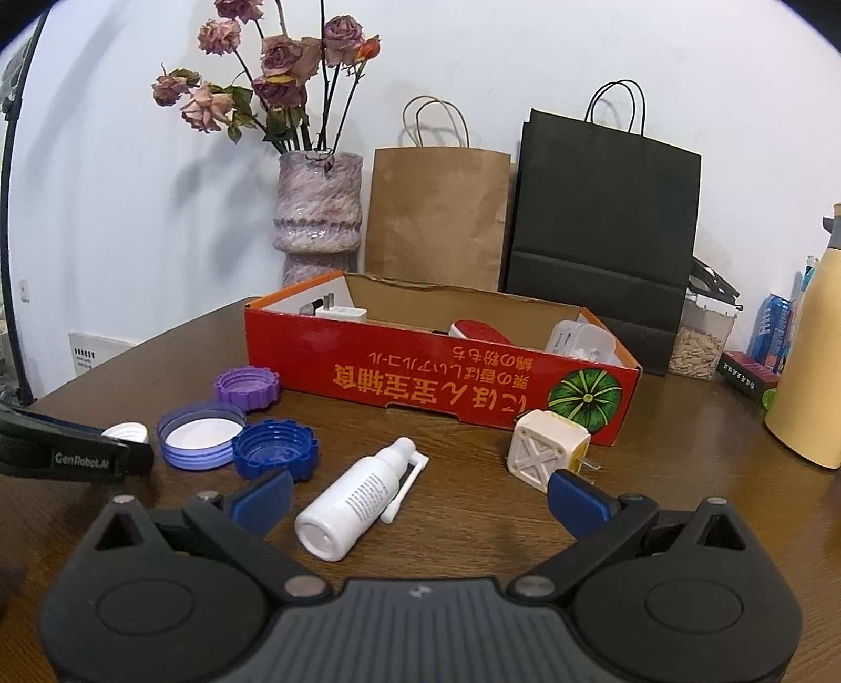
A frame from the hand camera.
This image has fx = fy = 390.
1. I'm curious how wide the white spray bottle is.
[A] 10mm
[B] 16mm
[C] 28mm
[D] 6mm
C
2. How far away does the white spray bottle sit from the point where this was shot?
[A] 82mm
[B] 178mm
B
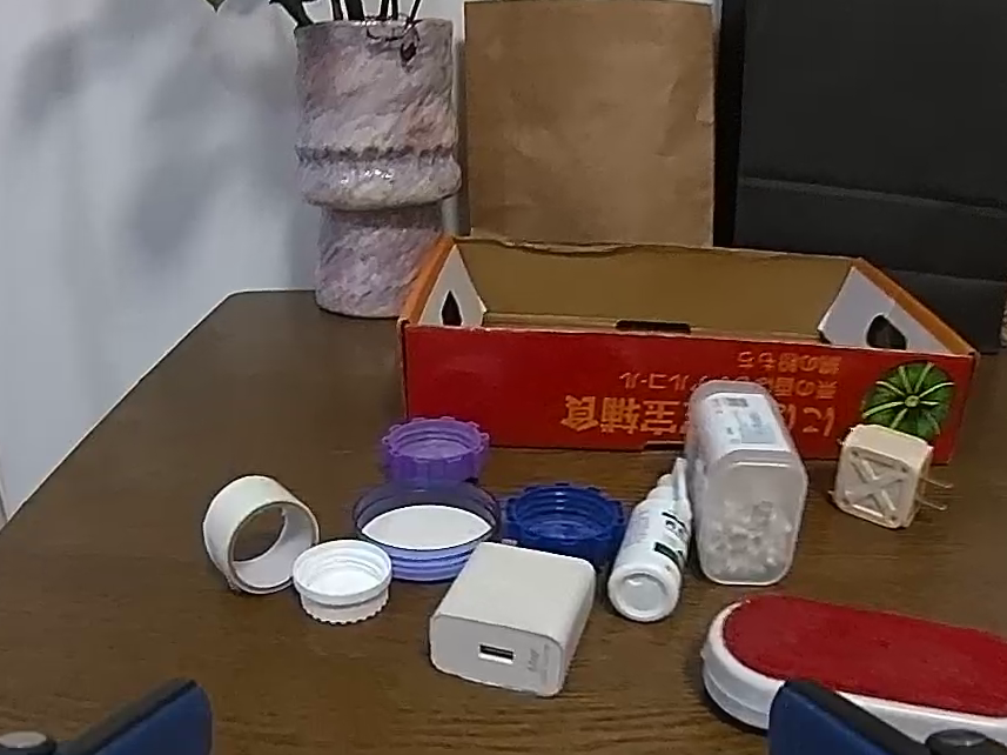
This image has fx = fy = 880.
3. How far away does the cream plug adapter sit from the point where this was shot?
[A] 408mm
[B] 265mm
A
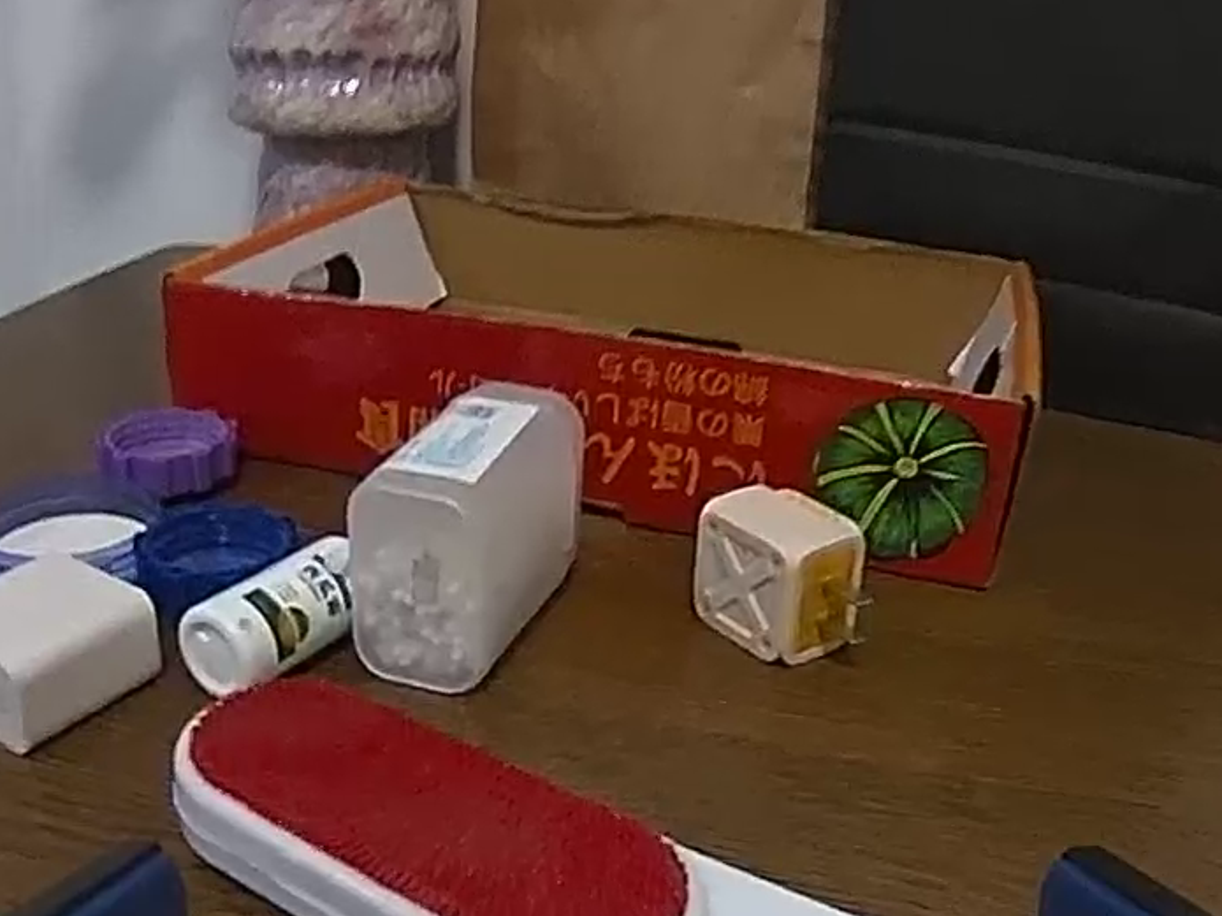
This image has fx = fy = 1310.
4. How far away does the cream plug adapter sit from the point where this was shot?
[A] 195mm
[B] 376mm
B
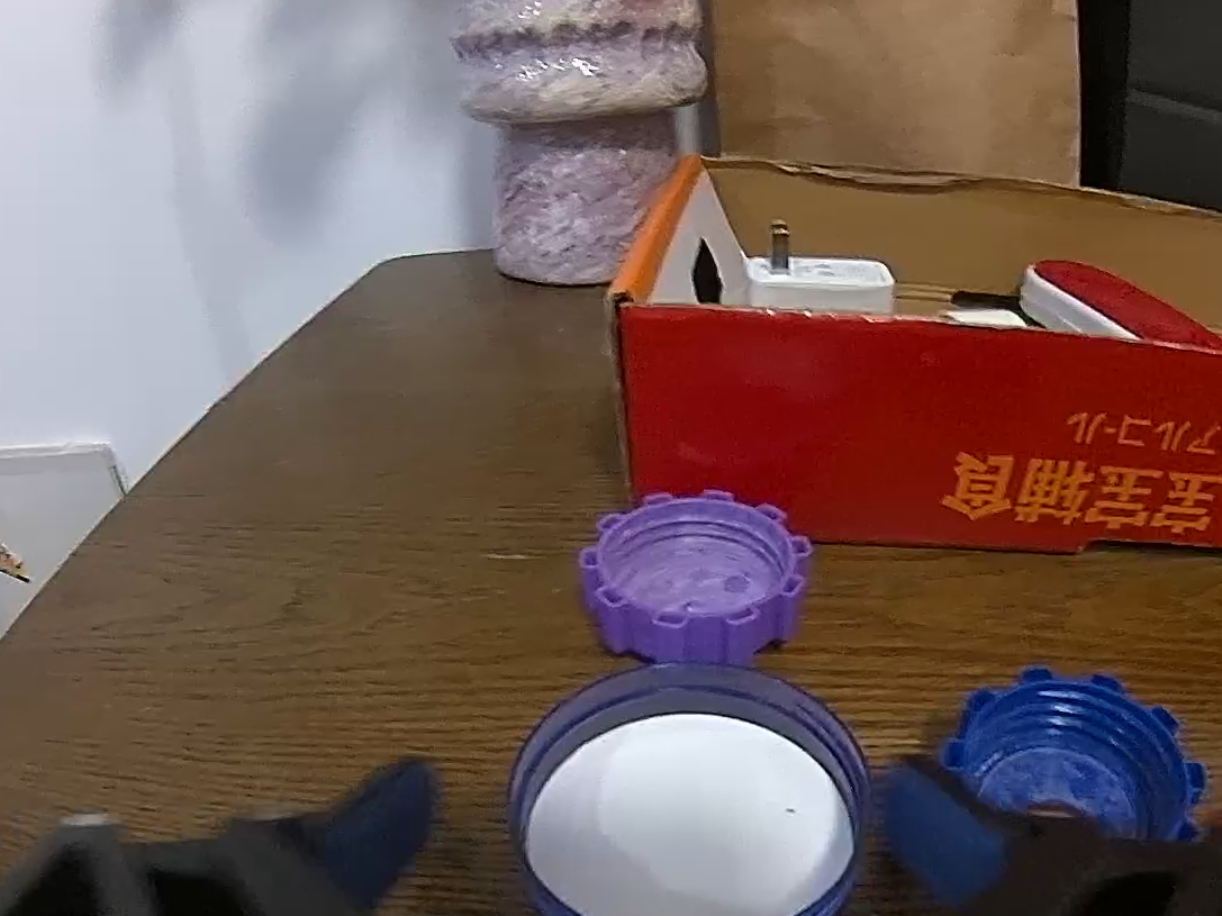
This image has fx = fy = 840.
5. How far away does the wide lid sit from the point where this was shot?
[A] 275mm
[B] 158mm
B
